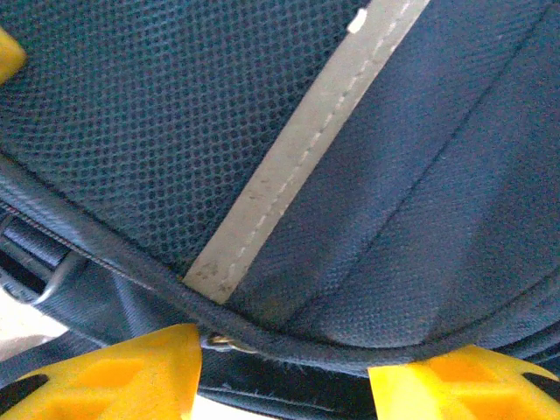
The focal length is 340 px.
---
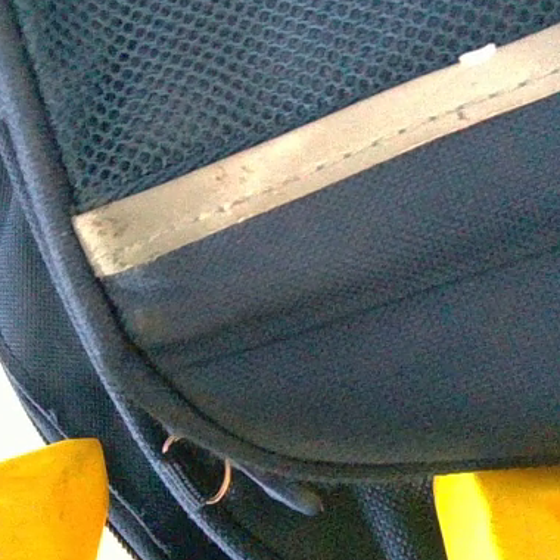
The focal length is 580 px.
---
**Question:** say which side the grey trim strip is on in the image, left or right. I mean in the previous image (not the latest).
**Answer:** Right.

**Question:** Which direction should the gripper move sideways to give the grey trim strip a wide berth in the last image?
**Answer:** Right.

